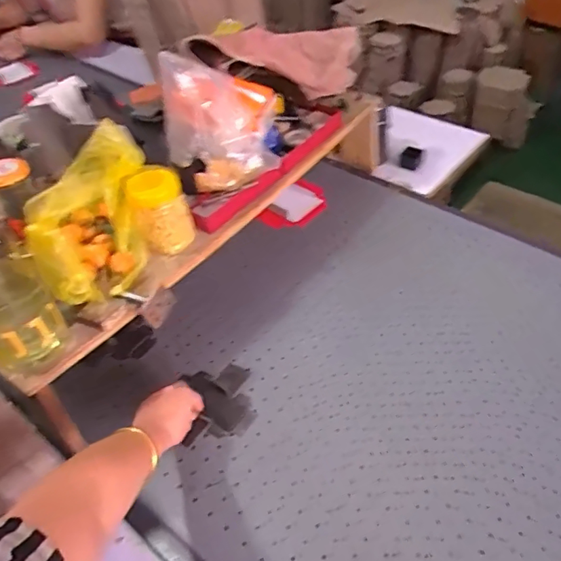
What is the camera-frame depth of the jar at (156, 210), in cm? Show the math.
Edge pixels: (143, 167), (182, 252)
Actual span parallel to the image plane ≈ 14.2 cm
Span in pixels = √((182 - 143)² + (252 - 167)²) = 94 px
Focal length ≈ 490 px
Depth = focal length × actual span / span in pixels = 490 × 14.2 / 94 = 74.0 cm
